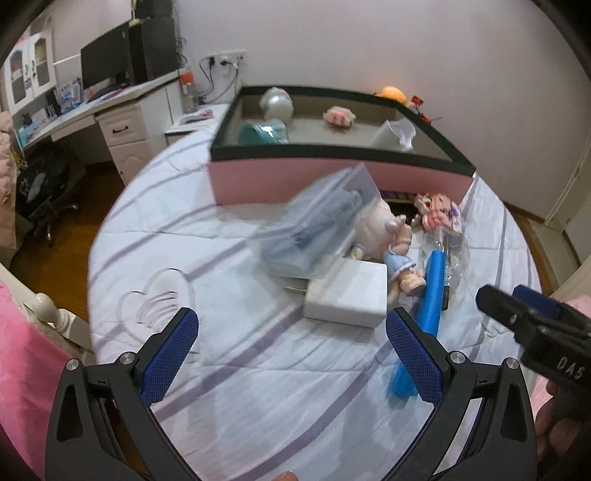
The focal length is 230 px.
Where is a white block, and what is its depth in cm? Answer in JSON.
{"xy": [347, 292], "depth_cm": 12.9}
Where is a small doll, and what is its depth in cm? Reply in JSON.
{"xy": [392, 241], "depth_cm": 14.8}
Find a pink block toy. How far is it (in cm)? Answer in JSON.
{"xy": [440, 215], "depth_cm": 17.4}
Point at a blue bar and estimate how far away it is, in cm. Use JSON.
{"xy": [430, 296], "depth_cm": 12.4}
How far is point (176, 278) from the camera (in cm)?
14.8
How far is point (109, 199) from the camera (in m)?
1.254
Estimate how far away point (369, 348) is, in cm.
12.5
